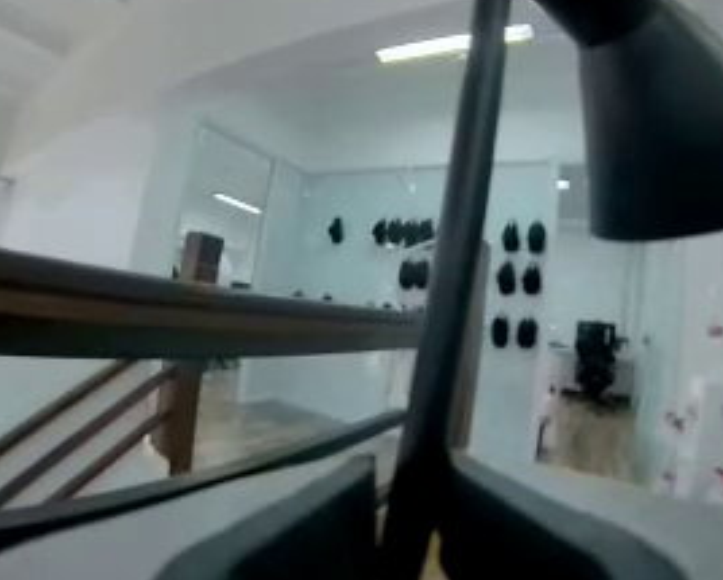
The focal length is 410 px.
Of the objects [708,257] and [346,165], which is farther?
[346,165]

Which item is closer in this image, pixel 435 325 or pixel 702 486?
pixel 435 325

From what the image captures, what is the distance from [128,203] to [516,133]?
9.995 feet

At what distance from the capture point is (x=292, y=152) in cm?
377.3

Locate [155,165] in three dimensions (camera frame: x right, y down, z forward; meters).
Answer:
(-1.514, -0.880, 2.735)

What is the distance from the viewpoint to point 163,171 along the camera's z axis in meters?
2.792

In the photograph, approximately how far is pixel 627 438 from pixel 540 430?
1142 mm

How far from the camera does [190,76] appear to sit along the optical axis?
84.25 inches

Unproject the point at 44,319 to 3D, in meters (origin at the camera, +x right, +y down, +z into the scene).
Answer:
(-0.230, 0.025, 0.260)

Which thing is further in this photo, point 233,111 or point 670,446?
point 233,111

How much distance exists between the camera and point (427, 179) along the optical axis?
3.390 metres

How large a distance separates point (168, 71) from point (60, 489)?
2.402 metres

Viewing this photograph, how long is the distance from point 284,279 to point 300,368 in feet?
2.791

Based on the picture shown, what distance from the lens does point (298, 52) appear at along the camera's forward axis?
70.69 inches

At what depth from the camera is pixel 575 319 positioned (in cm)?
376.5

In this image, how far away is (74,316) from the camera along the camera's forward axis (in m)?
0.280

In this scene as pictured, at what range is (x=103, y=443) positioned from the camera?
5.410 feet

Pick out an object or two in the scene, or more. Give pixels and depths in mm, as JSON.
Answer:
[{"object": "thin stem", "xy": [449, 246], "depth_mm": 101}]
